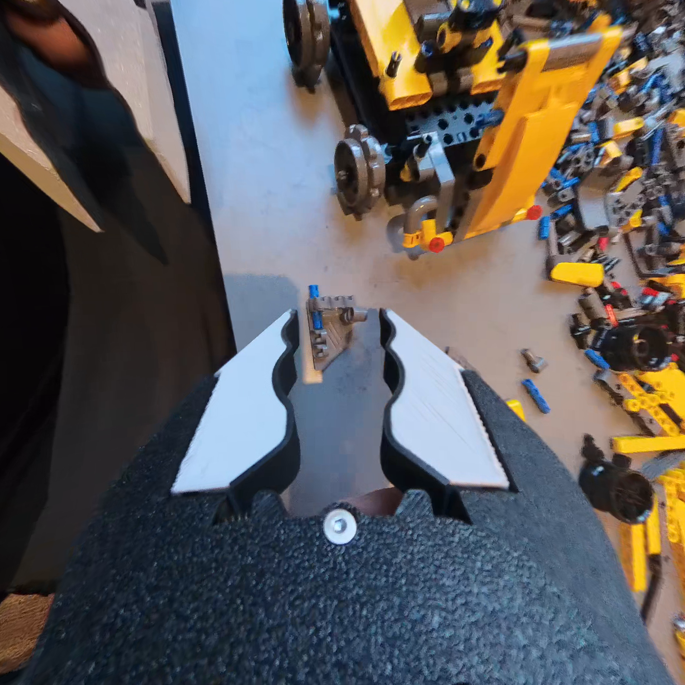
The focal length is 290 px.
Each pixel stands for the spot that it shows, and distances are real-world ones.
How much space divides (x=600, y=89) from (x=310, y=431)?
1.003ft

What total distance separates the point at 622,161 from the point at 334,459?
24.4 cm

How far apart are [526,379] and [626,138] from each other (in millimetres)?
201

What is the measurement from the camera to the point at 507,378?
0.180 meters

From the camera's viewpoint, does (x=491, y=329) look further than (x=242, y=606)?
Yes

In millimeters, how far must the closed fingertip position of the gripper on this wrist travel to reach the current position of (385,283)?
38

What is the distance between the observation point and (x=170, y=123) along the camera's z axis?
12.1 cm

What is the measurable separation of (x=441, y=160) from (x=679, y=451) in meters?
0.250

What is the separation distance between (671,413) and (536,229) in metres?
0.155

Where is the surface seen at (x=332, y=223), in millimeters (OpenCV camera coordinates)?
(-6, -69, 168)

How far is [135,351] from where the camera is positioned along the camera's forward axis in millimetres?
209

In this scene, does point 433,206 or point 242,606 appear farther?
point 433,206

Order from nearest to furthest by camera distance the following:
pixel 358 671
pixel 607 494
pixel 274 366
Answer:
pixel 358 671 < pixel 274 366 < pixel 607 494

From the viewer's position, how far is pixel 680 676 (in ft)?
0.607

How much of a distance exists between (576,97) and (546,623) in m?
0.164

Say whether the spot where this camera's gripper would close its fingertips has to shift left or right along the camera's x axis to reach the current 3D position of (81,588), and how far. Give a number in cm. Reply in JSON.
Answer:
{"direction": "left", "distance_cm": 4.2}

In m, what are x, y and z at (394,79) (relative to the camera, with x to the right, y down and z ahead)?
(0.025, -0.126, 0.138)

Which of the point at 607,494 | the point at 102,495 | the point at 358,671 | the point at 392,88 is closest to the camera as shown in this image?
the point at 358,671

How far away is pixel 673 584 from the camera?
189mm

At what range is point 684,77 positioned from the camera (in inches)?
8.93

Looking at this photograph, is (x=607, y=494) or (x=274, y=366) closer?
(x=274, y=366)

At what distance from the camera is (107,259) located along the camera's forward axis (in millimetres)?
206

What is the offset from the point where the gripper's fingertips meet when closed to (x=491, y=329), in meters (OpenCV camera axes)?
(0.094, 0.006, 0.028)

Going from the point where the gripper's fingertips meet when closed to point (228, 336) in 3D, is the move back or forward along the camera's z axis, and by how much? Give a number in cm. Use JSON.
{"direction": "forward", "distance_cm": 8.1}

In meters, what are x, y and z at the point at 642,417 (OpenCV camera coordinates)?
(0.194, 0.048, 0.186)

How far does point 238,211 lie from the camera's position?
15.8 cm

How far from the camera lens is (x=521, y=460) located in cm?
6.8
